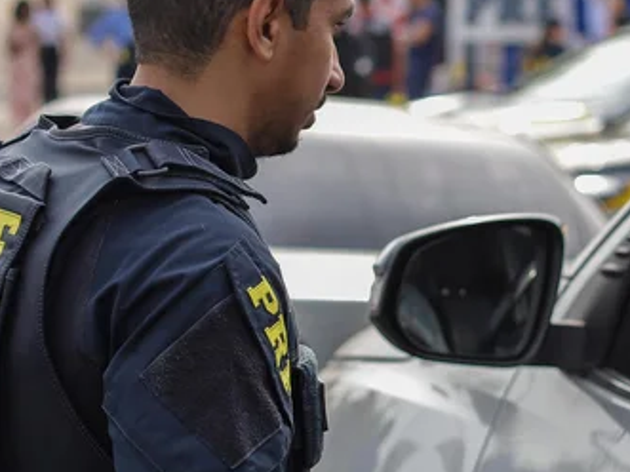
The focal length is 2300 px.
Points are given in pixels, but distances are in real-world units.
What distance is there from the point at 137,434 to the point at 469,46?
22.8m

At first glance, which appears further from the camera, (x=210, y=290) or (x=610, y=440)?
(x=610, y=440)

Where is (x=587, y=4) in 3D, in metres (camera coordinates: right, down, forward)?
(3.14, -2.66, 26.48)

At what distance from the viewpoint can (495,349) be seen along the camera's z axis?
9.85 ft

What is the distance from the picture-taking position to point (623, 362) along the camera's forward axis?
9.88ft

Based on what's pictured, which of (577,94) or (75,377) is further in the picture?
(577,94)

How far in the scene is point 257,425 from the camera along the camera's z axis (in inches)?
84.4

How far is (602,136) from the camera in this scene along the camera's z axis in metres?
12.8

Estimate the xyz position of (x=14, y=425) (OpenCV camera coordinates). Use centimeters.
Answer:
(-29, 19, 225)

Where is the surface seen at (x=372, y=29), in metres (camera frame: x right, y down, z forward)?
(0.61, -2.19, 24.45)

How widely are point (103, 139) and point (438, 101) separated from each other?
43.5 feet

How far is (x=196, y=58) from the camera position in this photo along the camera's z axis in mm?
2294

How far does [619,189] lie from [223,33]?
9.19 m

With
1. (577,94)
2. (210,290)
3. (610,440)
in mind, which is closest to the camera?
(210,290)

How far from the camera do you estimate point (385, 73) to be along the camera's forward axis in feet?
80.2

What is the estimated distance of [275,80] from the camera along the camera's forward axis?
7.57 feet

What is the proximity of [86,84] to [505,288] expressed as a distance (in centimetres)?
4076

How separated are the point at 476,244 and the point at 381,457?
0.51 metres

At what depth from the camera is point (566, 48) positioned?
2375 cm

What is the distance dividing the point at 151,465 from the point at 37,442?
7.3 inches

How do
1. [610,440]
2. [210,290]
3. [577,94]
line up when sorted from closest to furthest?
[210,290]
[610,440]
[577,94]

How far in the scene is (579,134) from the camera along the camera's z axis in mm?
12826

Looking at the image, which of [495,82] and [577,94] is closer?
[577,94]
